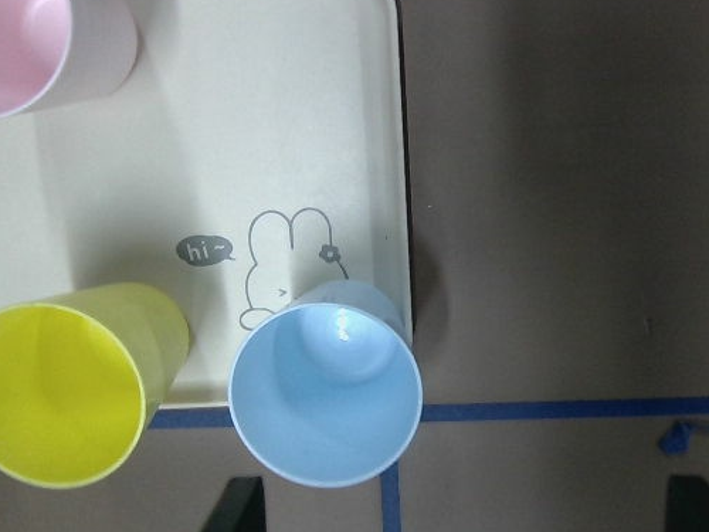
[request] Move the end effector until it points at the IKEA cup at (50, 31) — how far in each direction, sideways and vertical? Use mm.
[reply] 187 to the left, then 144 up
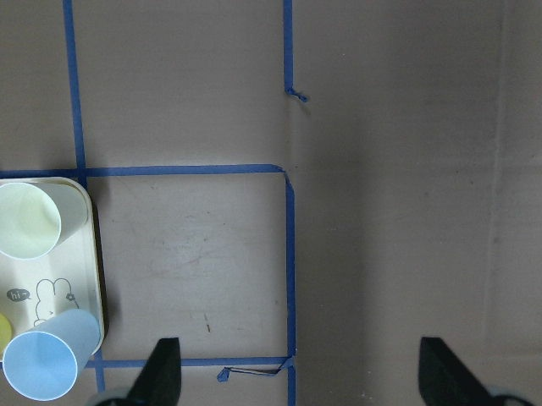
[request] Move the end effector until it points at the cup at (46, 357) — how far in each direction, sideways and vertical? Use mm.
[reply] 277 to the left, then 151 down
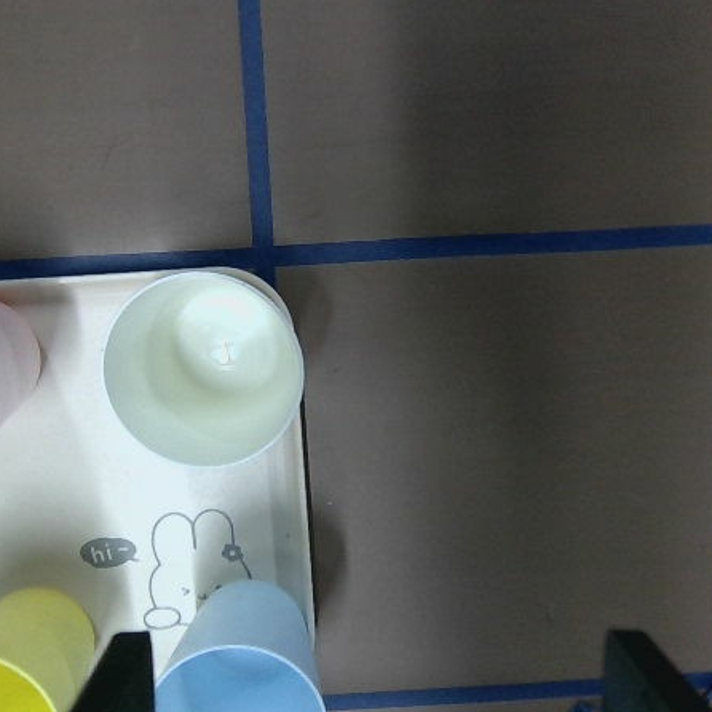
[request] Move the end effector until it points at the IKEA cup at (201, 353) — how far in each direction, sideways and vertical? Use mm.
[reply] 76 to the left, then 47 up
